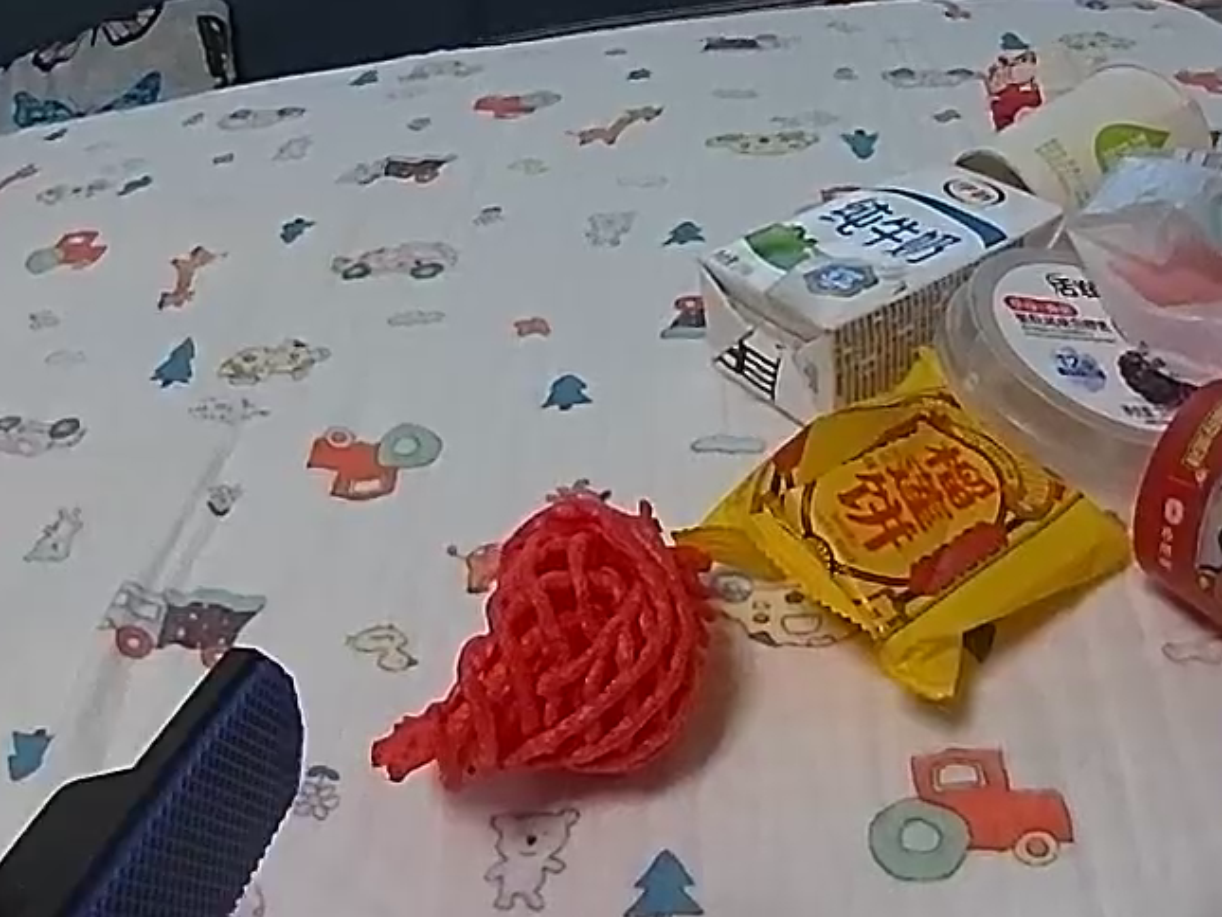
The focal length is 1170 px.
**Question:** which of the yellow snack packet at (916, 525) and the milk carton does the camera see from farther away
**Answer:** The milk carton

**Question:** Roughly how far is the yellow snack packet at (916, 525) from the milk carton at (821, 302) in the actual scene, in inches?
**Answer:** ~3.4 inches

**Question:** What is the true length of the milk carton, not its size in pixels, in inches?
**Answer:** ~4.7 inches

